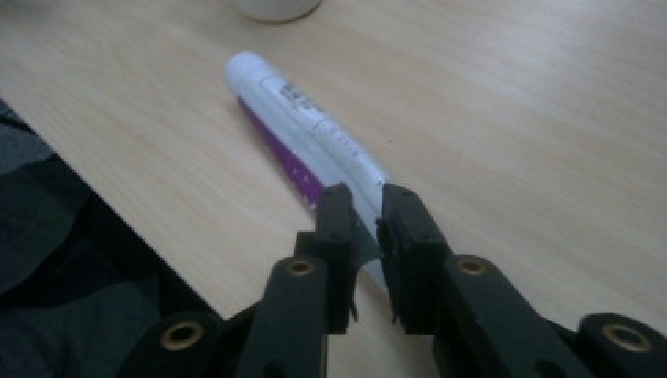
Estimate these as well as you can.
Operator: Pick the nearer of the spot at x=364, y=92 and the spot at x=202, y=243. Answer in a sentence.
Robot: Depth-wise, of the spot at x=364, y=92 and the spot at x=202, y=243, the nearer is the spot at x=202, y=243.
Operator: Pick the nearer of the spot at x=650, y=48 and the spot at x=634, y=188. Answer in a sentence.
Robot: Depth-wise, of the spot at x=650, y=48 and the spot at x=634, y=188, the nearer is the spot at x=634, y=188.
Operator: How distant is the spot at x=543, y=147 from the spot at x=150, y=196? Answer in a sentence.
Robot: Measured point to point, the spot at x=150, y=196 and the spot at x=543, y=147 are 8.2 inches apart.
Operator: Find out if the spot at x=150, y=196 is farther than 2.9 inches from the camera
(Y/N)
Robot: Y
